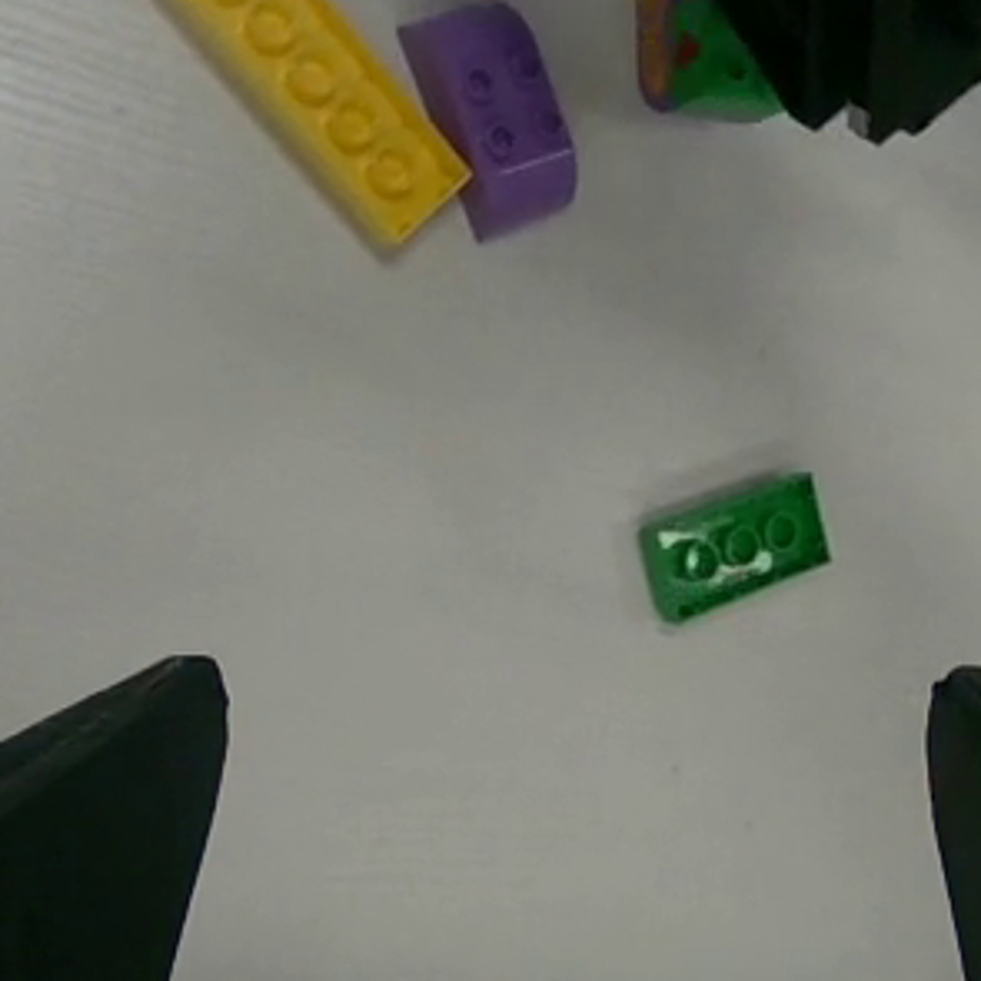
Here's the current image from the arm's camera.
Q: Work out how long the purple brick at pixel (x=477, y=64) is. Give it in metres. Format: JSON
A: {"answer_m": 0.060}
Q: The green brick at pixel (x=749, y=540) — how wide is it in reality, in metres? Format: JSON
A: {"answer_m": 0.031}
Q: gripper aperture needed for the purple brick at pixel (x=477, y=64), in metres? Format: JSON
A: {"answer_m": 0.032}
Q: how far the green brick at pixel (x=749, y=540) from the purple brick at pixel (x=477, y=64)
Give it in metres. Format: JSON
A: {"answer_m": 0.164}
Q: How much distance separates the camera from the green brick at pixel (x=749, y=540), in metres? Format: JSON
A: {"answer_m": 0.415}
